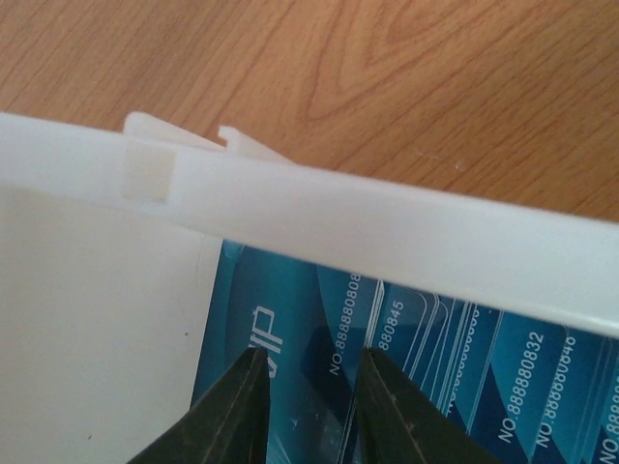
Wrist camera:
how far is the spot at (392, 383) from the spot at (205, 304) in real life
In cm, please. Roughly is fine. 7 centimetres
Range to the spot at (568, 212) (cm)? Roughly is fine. 10 centimetres
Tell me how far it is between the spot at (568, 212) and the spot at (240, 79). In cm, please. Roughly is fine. 11 centimetres
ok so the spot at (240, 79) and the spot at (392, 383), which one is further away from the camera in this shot The spot at (240, 79)
